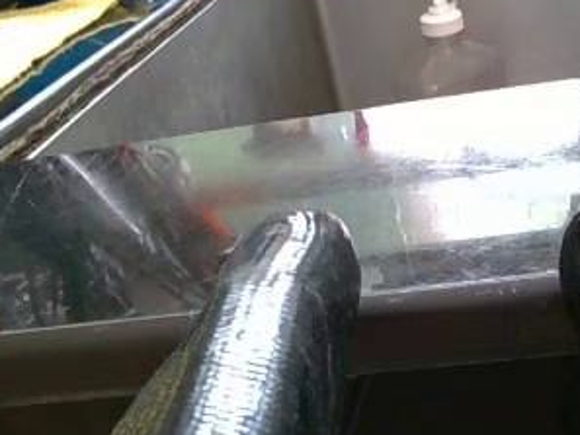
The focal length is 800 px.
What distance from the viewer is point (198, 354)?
68mm

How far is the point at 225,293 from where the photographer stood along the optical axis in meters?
0.078

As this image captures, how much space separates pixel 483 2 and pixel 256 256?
1.723 feet

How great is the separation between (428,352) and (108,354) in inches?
2.14

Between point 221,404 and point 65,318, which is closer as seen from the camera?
point 221,404

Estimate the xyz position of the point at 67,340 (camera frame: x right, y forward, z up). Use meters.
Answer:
(-0.036, 0.140, -0.020)

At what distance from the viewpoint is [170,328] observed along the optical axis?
0.133m

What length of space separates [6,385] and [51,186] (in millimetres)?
71

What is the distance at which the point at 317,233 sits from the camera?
93 millimetres

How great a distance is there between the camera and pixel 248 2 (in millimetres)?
465

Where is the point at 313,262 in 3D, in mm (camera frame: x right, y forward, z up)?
(3, 85, -5)

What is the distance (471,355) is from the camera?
0.114m

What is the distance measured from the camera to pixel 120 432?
67 millimetres

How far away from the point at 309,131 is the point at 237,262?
0.353ft

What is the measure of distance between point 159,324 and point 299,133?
73 millimetres

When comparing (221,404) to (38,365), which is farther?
(38,365)

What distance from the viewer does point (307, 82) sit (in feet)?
1.795

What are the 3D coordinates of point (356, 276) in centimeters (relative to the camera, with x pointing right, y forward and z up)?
(0.9, 10.6, -0.8)

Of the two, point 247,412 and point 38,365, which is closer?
point 247,412

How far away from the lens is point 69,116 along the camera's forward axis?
29.4 cm

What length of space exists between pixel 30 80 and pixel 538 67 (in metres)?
0.390
